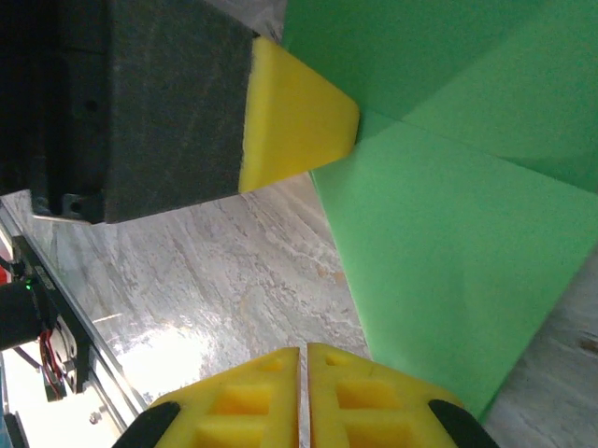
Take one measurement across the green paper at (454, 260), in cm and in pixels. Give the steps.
Actual size ≈ 7.3 cm
Edges: (316, 183), (548, 312)
Size in pixels = sqrt((548 - 316)^2 + (312 - 183)^2) = 265 px
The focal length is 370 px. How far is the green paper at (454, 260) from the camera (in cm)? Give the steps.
Distance from the camera = focal length * actual size / size in pixels = 370 * 7.3 / 265 = 10.2 cm
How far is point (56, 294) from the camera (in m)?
0.343
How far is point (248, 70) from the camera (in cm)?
7.9
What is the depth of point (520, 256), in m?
0.085
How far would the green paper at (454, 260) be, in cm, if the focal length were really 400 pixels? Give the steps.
Distance from the camera = focal length * actual size / size in pixels = 400 * 7.3 / 265 = 11.0 cm
